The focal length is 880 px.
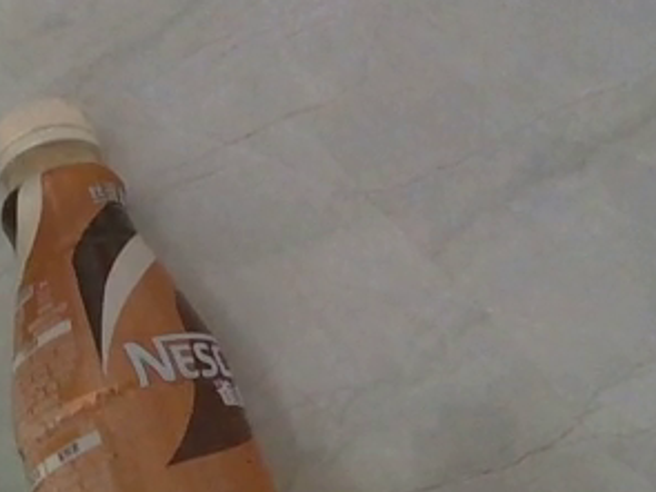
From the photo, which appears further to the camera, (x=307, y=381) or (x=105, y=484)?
(x=307, y=381)

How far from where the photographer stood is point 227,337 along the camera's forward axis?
266 millimetres

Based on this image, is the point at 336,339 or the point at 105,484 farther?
the point at 336,339

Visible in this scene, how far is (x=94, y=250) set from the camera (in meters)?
0.23

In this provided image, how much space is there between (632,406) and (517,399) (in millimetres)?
30

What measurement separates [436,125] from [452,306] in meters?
0.06

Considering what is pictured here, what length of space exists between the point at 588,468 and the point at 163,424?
0.12 meters

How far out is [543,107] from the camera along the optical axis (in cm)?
26.7

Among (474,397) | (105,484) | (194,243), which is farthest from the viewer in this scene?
(194,243)

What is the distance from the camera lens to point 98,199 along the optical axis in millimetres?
245

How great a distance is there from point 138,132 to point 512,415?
0.474ft

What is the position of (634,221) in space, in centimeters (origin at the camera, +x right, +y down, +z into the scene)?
(8.8, -0.7, 25.7)

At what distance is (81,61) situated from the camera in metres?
0.29

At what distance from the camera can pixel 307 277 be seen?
266 mm

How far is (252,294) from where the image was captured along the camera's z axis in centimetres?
26.7

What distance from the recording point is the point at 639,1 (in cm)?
27.0

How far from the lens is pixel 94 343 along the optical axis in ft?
0.70

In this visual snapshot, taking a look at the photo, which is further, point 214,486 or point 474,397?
point 474,397

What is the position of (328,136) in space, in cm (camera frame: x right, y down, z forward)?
(0.0, -3.5, 27.5)

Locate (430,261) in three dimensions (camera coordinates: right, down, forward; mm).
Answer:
(30, 4, 262)

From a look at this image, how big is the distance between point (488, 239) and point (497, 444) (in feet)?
0.19

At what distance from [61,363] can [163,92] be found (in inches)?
4.22

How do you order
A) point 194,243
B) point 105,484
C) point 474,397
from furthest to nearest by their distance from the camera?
point 194,243
point 474,397
point 105,484
